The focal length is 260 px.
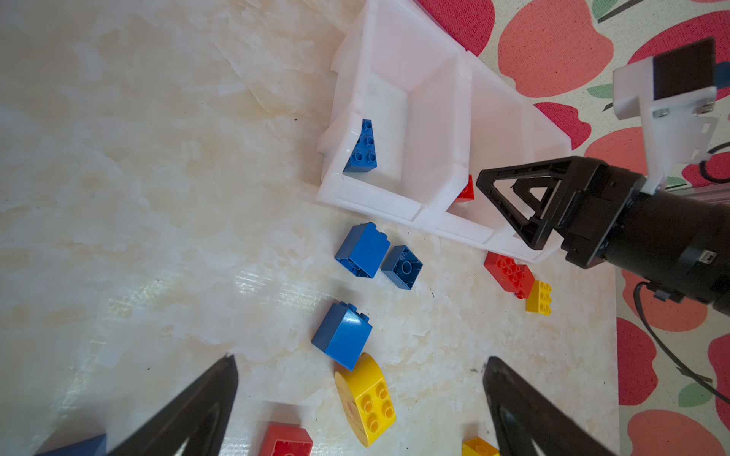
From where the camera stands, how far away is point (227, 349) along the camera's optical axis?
196 mm

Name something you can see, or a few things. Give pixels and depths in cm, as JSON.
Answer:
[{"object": "small yellow brick", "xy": [538, 298], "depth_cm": 39.3}]

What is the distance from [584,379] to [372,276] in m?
0.522

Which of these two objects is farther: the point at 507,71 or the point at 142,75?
the point at 507,71

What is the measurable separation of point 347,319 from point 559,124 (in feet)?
1.916

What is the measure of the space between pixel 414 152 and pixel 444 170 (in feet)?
0.183

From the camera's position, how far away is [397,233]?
0.293 metres

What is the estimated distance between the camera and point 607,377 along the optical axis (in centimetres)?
52.3

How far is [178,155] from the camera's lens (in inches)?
7.68

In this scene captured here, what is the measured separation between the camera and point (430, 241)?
1.045ft

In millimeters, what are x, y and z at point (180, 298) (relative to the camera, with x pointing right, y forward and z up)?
(-131, 185, -51)

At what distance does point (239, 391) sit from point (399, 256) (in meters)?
0.175

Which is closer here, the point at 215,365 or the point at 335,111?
the point at 215,365

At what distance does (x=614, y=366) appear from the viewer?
1.799ft

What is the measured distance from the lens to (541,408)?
6.8cm

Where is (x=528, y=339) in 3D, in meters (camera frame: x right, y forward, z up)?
(0.262, 0.398, -0.169)

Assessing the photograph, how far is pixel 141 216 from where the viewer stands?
17.9 cm

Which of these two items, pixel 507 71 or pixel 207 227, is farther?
pixel 507 71
